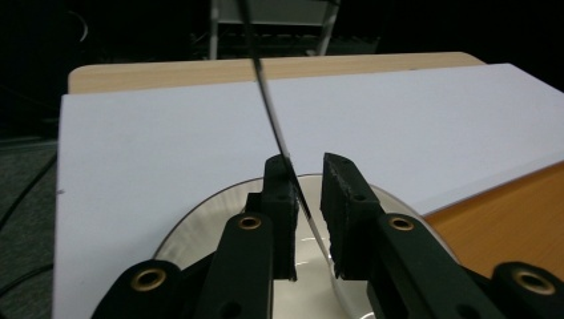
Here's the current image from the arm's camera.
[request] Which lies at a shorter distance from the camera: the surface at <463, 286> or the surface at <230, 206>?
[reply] the surface at <463, 286>
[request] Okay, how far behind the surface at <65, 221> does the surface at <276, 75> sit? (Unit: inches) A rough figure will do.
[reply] 9 inches
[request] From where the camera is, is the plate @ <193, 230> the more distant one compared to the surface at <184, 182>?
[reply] no
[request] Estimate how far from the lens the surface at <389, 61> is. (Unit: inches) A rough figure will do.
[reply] 21 inches
